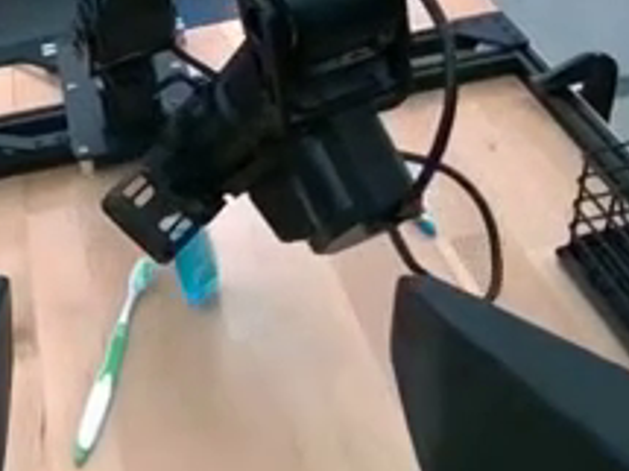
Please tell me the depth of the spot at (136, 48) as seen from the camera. around 79.5 cm
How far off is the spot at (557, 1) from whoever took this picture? around 267.4 cm
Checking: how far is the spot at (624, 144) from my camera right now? around 83.9 cm
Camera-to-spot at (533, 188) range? around 82.6 cm
